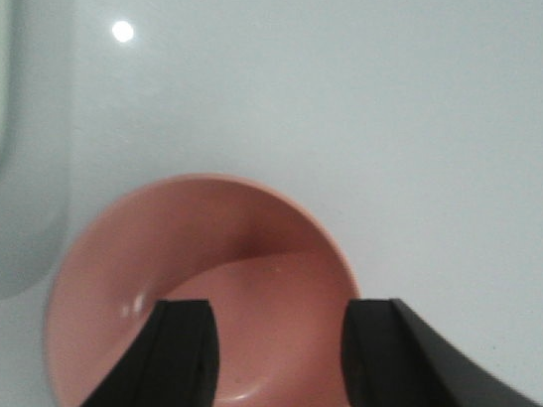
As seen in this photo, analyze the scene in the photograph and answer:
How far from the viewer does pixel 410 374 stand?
8.6cm

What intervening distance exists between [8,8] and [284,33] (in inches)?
5.77

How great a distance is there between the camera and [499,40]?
0.29m

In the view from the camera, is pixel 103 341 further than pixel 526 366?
No

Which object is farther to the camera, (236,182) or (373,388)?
(236,182)

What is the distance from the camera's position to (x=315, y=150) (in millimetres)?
279

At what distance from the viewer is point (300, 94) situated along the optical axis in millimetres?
284

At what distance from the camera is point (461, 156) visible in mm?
280

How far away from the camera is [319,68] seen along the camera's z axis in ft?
0.94

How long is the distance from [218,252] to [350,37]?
0.487ft

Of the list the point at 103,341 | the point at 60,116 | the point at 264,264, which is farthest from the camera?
the point at 60,116

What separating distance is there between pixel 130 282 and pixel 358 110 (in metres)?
0.16

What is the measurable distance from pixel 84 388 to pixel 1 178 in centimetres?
13.3

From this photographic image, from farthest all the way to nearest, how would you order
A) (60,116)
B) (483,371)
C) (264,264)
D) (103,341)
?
1. (60,116)
2. (264,264)
3. (103,341)
4. (483,371)

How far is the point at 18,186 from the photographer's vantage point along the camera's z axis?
0.889 ft

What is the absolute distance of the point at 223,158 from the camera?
0.908 ft

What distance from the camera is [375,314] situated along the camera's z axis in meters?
0.10

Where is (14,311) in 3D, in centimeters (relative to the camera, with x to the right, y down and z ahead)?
(-13.7, 5.7, 26.1)

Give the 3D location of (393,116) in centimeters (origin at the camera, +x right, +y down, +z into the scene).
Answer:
(7.0, -5.0, 28.3)

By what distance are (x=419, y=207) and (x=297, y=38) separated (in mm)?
121

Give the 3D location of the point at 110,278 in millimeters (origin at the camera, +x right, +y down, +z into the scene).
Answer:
(-78, 37, 239)

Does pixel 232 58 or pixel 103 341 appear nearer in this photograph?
pixel 103 341

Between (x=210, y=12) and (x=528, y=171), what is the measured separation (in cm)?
20.4
